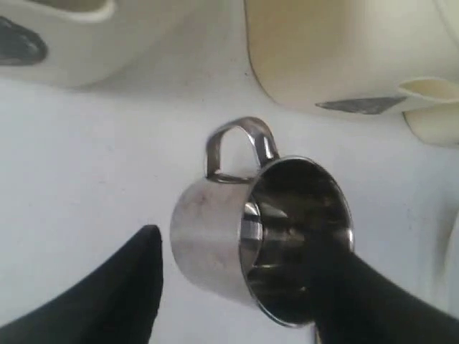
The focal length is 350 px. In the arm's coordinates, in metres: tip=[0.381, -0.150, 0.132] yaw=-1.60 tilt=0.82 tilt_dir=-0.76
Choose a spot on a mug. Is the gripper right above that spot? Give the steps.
Mug: pixel (234, 238)
Spot straight below the gripper: (115, 243)
Gap right in the picture ≈ 0.032 m
Gap up in the picture ≈ 0.003 m
Picture right, in the arm's axes = (cos(yaw), sin(yaw)) = (cos(-1.60), sin(-1.60)) = (-0.029, -1.000)
Picture up, in the arm's axes = (-sin(yaw), cos(yaw)) = (1.000, -0.029)
Move = gap right · picture right + gap up · picture up = 0.032 · (-0.029, -1.000) + 0.003 · (1.000, -0.029) = (0.002, -0.032) m
Target = tip + move = (0.381, -0.150) + (0.002, -0.032) = (0.383, -0.182) m
Distance to move = √(0.002² + (-0.032)²) = 0.032 m
Lined up (within 0.02 m)? 0.032 ≥ 0.02, so no
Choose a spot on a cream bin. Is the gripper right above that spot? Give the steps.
Cream bin: pixel (58, 42)
Spot straight below the gripper: (115, 243)
Gap right in the picture ≈ -0.054 m
Gap up in the picture ≈ 0.078 m
Picture right, in the arm's axes = (cos(yaw), sin(yaw)) = (cos(-1.60), sin(-1.60)) = (-0.029, -1.000)
Picture up, in the arm's axes = (-sin(yaw), cos(yaw)) = (1.000, -0.029)
Move = gap right · picture right + gap up · picture up = -0.054 · (-0.029, -1.000) + 0.078 · (1.000, -0.029) = (0.080, 0.052) m
Target = tip + move = (0.381, -0.150) + (0.080, 0.052) = (0.461, -0.098) m
Distance to move = √(0.080² + 0.052²) = 0.095 m
Lined up (within 0.02 m)? 0.095 ≥ 0.02, so no
